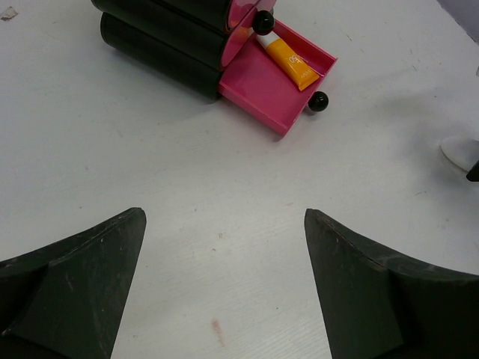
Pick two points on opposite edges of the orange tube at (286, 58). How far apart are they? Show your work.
Actual size: about 3.0 cm
Edge pixels: (279, 65), (294, 52)
Apparent size = sqrt((294 - 279)^2 + (65 - 52)^2) = 20 px
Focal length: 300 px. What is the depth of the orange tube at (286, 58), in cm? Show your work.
Distance from the camera = focal length * actual size / apparent size = 300 * 3.0 / 20 = 45.0 cm
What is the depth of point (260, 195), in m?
0.395
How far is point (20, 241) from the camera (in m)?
0.330
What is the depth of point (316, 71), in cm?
48.7
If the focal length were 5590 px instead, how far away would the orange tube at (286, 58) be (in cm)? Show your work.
Distance from the camera = focal length * actual size / apparent size = 5590 * 3.0 / 20 = 838.5 cm
